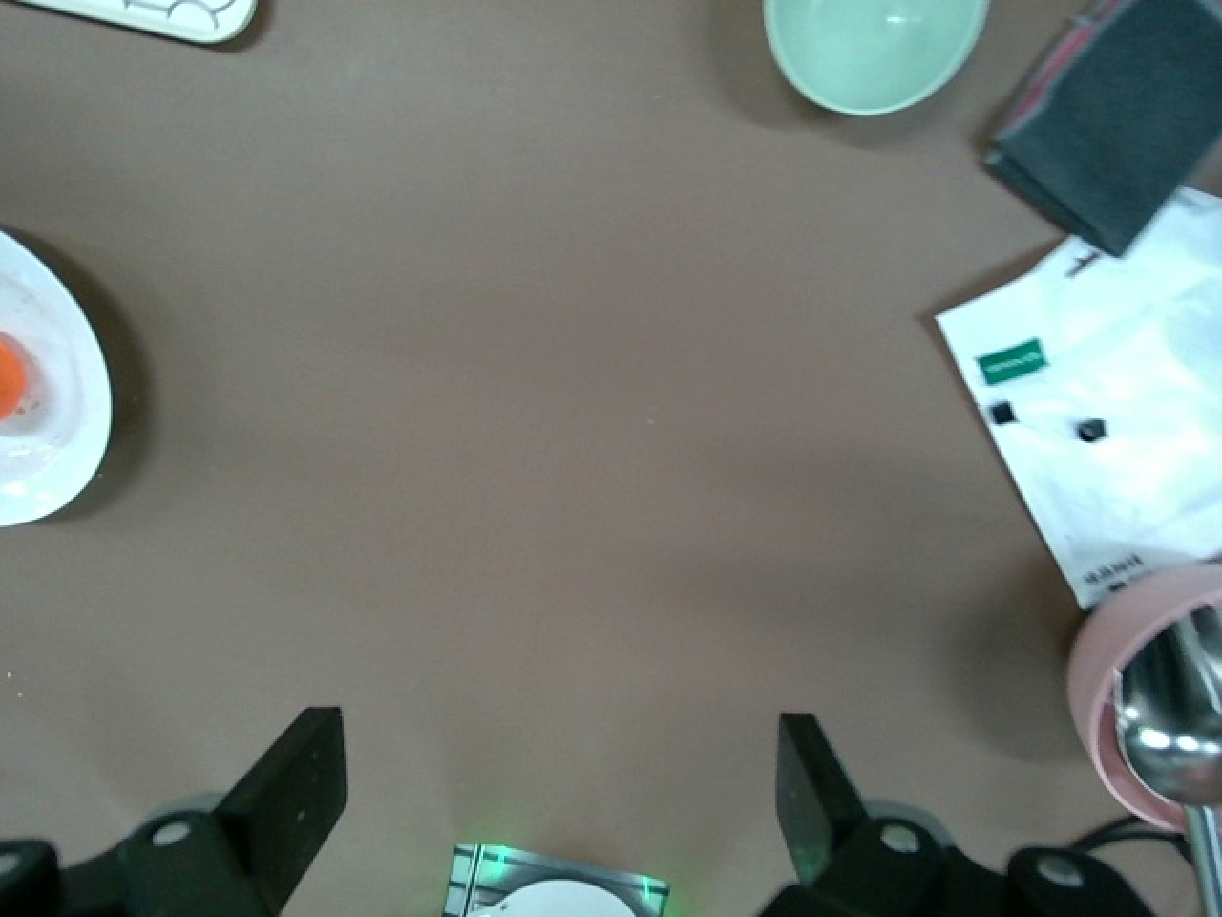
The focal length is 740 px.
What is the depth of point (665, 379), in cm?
52.5
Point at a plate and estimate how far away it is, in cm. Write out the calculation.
Location: (52, 444)
Endpoints: (56, 277), (56, 509)
Span in pixels = 509 - 277 = 232 px
Actual span ~ 16.5 cm
Depth = focal length * actual span / span in pixels = 740 * 16.5 / 232 = 52.6 cm
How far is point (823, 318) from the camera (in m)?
0.509
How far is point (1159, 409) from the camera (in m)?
0.515
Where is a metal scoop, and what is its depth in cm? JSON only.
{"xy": [1169, 692], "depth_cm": 52.3}
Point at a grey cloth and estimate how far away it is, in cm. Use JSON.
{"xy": [1114, 119], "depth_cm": 45.1}
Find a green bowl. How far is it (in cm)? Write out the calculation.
Location: (854, 56)
Endpoints: (776, 57), (965, 57)
Span in pixels = 965 - 776 = 189 px
Actual span ~ 10.6 cm
Depth = focal length * actual span / span in pixels = 740 * 10.6 / 189 = 41.5 cm
